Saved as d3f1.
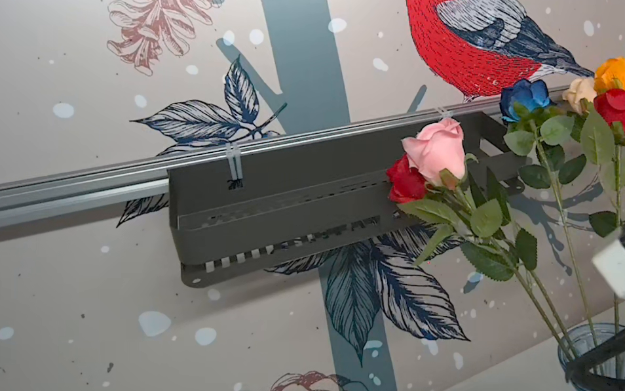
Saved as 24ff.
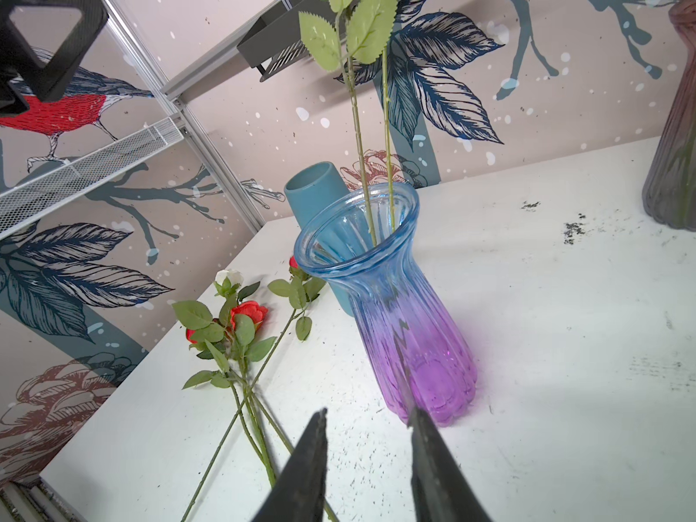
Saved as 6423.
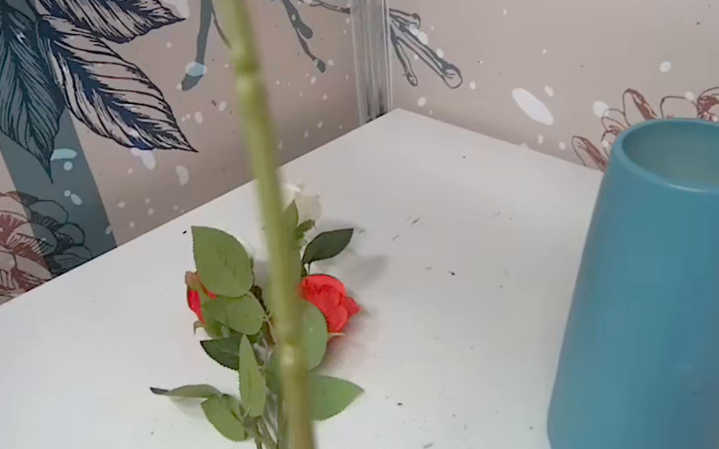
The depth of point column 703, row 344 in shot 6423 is 30.6 cm.
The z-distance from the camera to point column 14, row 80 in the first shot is 54.2 cm.
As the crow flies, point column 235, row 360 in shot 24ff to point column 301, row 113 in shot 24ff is 54.8 cm.
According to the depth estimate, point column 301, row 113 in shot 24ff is 73.0 cm from the camera.
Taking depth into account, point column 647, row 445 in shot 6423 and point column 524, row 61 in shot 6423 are 52.7 cm apart.
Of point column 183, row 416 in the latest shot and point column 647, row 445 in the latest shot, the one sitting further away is point column 183, row 416 in the latest shot.
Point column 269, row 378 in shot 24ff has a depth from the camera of 46.5 cm.
